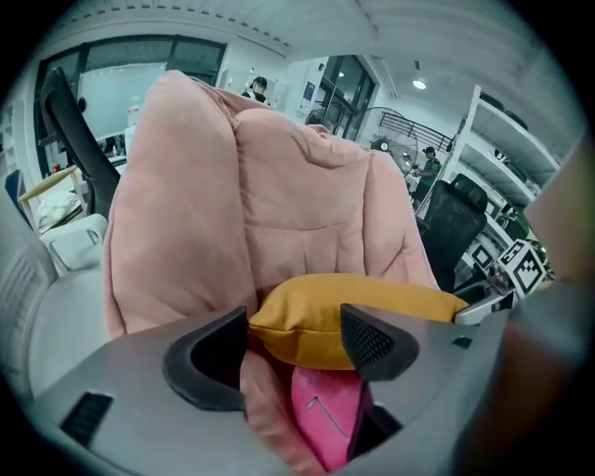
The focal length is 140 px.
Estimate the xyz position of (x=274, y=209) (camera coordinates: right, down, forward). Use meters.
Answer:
(-0.031, -0.047, 0.217)

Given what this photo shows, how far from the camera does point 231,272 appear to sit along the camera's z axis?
131mm

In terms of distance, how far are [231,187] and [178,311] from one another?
12.5cm

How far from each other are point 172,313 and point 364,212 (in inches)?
17.34

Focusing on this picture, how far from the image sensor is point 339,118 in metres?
3.92

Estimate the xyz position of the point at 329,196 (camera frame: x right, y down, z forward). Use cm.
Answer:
(7.2, -8.7, 27.3)

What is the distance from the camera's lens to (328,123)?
3428 mm

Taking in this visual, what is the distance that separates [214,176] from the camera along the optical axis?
0.12 m

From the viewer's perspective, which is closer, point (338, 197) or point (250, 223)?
point (250, 223)

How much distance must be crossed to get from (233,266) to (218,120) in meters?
0.17

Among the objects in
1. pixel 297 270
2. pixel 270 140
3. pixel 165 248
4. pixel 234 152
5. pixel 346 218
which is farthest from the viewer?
pixel 346 218

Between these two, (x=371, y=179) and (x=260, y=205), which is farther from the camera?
(x=371, y=179)

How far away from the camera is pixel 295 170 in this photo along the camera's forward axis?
0.700 ft

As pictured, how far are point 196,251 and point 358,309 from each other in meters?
0.12

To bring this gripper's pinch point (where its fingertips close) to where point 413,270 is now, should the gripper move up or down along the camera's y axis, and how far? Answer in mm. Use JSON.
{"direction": "down", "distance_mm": 35}

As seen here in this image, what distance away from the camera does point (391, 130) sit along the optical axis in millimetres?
4568

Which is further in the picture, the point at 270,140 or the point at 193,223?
the point at 270,140

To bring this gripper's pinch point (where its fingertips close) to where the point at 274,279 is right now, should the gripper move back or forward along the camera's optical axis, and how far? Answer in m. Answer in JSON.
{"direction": "forward", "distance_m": 0.126}

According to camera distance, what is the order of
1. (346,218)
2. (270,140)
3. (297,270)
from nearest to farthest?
1. (270,140)
2. (297,270)
3. (346,218)

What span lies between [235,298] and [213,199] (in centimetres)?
10.2

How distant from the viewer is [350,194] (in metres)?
0.31

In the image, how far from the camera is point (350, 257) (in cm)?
36.2

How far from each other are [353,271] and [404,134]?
779.7cm

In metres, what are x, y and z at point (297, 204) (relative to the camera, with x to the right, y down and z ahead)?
(0.007, -0.061, 0.238)

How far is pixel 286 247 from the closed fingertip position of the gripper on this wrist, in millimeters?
146

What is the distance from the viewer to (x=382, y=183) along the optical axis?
0.35m

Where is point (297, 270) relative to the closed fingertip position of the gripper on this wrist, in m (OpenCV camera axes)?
(-0.002, 0.006, 0.159)
